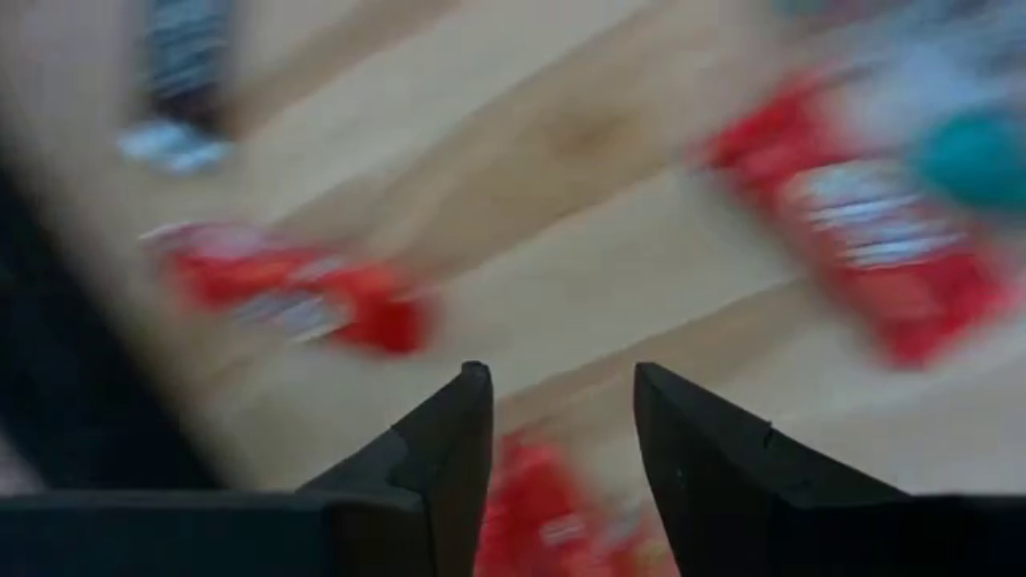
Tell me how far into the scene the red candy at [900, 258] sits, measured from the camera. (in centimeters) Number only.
13.2

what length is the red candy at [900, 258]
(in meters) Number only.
0.080

